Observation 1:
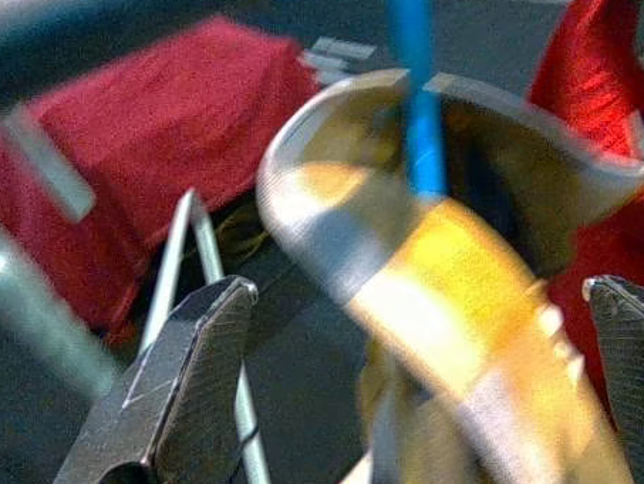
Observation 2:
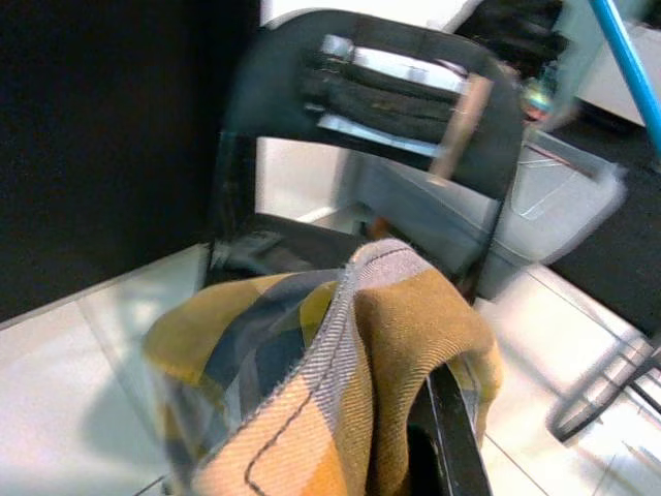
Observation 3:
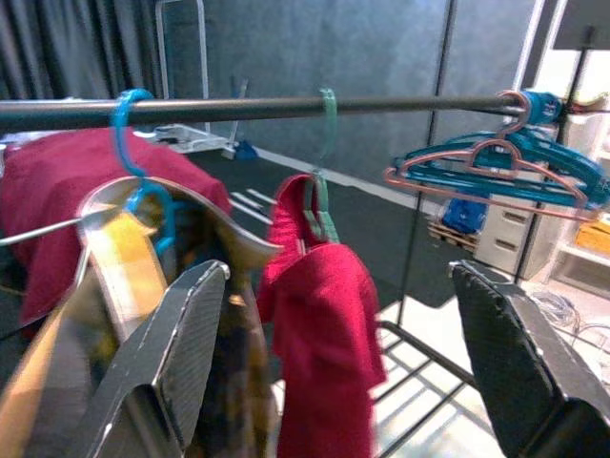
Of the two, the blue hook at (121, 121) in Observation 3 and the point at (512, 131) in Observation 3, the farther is the point at (512, 131) in Observation 3.
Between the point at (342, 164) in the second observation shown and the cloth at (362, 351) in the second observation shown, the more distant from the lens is the point at (342, 164) in the second observation shown.
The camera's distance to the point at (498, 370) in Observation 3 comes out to 83 mm.
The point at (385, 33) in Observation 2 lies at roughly 546 mm from the camera.
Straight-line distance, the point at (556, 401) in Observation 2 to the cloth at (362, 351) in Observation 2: 1152 mm.
